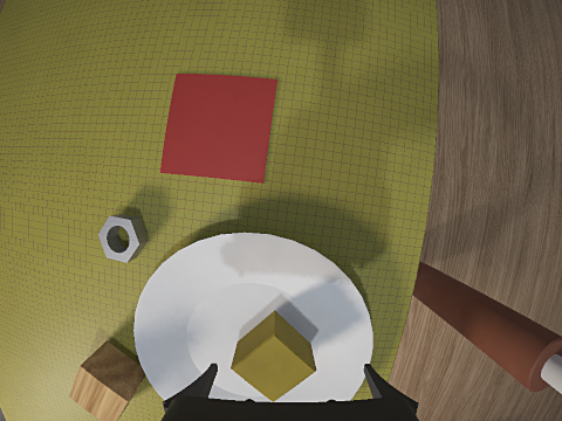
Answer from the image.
Distance of the tile located at 219,126 from the lens?
[a] 9.9 inches
[b] 20.6 inches
[c] 2.3 inches
[d] 4.7 inches

a

Point 193,46 is how far from the camera?
[a] 9.7 inches
[b] 19.9 inches
[c] 13.9 inches
[d] 6.8 inches

a

Say how far the block located at 273,357 is from the plate located at 238,298.
[a] 2.6 inches
[b] 4.8 inches
[c] 1.4 inches

a

Quick one: depth of point 509,190?
[a] 36.8 inches
[b] 76.6 inches
[c] 159.5 inches
[d] 17.7 inches

a

State how much farther from the camera point 121,167 is than the block located at 273,357.
[a] 3.3 inches
[b] 13.0 inches
[c] 6.5 inches
[d] 1.6 inches

d

So how far away from us is the nut located at 112,237 in this picture?
[a] 18.2 inches
[b] 9.8 inches

b

